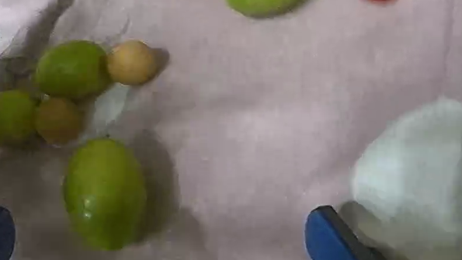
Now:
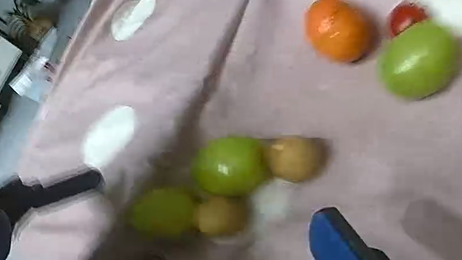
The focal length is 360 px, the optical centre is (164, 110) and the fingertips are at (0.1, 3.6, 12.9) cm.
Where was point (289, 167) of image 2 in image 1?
[124, 69]
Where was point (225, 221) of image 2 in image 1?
[60, 120]
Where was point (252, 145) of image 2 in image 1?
[94, 52]
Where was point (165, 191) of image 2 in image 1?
[8, 93]
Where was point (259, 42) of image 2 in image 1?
out of view
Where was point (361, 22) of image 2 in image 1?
out of view
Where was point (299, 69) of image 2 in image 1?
out of view
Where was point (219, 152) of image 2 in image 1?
[59, 54]
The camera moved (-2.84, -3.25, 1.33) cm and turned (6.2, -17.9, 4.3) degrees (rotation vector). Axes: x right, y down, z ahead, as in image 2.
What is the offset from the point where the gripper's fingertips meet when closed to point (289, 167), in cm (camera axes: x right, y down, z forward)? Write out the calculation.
Same point in image 1: (124, 69)
Lens distortion: small
With the camera's turn undone = (124, 69) rotated by (-6.2, 17.9, -4.3) degrees = (236, 107)
Shift in y = 107 - 167 = -60 px
Pixels from centre = 107 - 110 = -3 px
Depth = (focal length * move down - pixels from centre * move ahead) / shift = (360 * (-3.25) - (-3) * 1.33) / (-60) = (-1170 - (-3.99)) / (-60) = -1166.01 / (-60) = 19.4 cm
Right of the camera: about 7.2 cm
Down from the camera: about 3.2 cm
From the fingertips = (right, down, depth) - fingertips = (7.2, 3.2, 19.4) - (0.1, 3.6, 12.9) = (7.1, -0.4, 6.5) cm
Between the fingers? no
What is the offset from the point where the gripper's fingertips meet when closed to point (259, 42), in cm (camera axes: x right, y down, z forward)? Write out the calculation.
Same point in image 1: out of view, so can't triangulate
Depth by eye: about 25.4 cm
Right of the camera: about 7.0 cm
Down from the camera: about -5.0 cm
From the fingertips = (right, down, depth) - fingertips = (7.0, -5.0, 25.4) - (0.1, 3.6, 12.9) = (6.9, -8.6, 12.5) cm
Between the fingers? no
